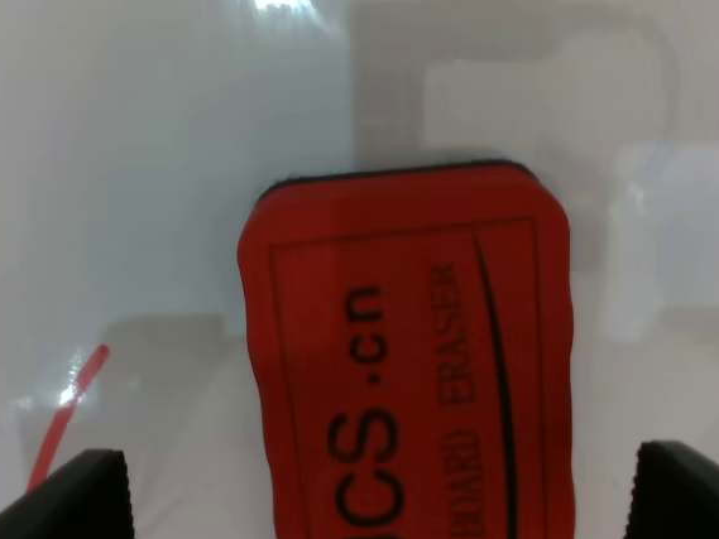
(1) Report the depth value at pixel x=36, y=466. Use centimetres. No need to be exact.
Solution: 16cm.
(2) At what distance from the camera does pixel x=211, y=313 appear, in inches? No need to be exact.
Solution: 6in.
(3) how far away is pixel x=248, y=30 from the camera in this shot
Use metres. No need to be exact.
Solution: 0.14m.
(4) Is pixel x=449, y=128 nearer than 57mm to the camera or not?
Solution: No.
